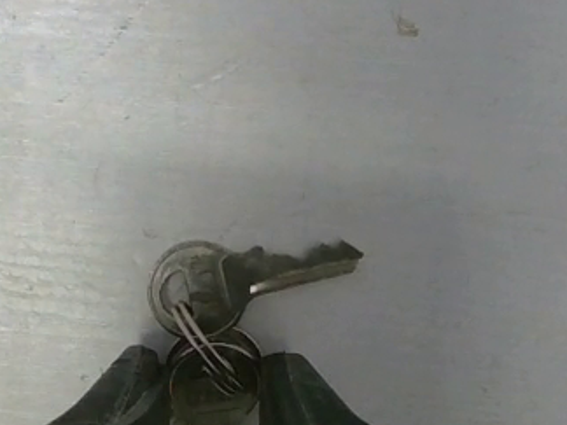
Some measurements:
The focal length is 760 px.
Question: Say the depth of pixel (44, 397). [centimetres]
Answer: roughly 14.9 centimetres

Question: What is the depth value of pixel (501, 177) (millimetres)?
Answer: roughly 141 millimetres

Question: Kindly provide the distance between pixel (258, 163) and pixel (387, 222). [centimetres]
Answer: roughly 2.6 centimetres

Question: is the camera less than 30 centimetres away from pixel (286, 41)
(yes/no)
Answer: yes

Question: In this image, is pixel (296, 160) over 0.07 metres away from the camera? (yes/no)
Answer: yes

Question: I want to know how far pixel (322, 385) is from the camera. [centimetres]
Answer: roughly 11.7 centimetres

